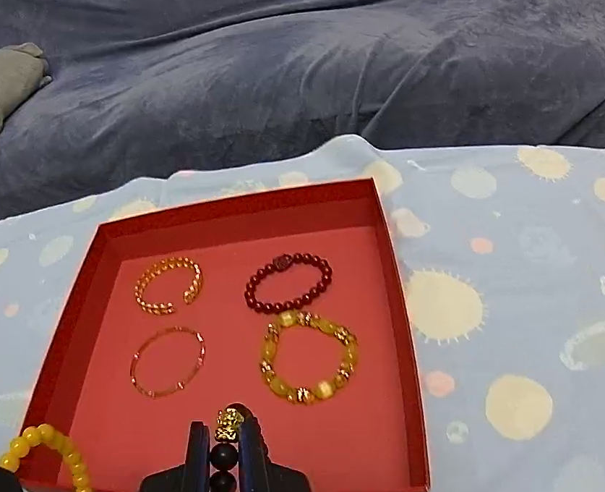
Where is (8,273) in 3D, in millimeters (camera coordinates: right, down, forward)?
(-330, 20, 429)

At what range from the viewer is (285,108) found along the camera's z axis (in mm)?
844

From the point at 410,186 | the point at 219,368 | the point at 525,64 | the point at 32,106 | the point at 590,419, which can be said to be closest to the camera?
the point at 590,419

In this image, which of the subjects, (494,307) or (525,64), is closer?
(494,307)

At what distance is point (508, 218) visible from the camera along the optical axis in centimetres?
37.2

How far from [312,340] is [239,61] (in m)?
0.73

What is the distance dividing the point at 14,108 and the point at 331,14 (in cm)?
85.3

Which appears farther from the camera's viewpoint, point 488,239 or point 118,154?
point 118,154

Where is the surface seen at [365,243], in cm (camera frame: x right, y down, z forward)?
(5.2, -0.3, 36.9)

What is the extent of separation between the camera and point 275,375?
0.940 feet

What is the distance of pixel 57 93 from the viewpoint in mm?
1018

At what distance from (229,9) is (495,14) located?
668mm

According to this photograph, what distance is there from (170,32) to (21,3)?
0.61 meters

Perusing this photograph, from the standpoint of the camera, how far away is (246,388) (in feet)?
0.94

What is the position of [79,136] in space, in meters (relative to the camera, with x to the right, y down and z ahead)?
(-0.471, -0.257, 0.873)

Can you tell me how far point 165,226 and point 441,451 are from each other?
0.28 m

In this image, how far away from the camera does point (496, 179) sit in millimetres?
413

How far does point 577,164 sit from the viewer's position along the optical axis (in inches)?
16.48

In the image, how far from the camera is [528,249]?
34.2 centimetres

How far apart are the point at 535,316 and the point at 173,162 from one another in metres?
0.77

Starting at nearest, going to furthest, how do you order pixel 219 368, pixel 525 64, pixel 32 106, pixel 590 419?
1. pixel 590 419
2. pixel 219 368
3. pixel 525 64
4. pixel 32 106

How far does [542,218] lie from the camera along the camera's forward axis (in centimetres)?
36.6

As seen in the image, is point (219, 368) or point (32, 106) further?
point (32, 106)
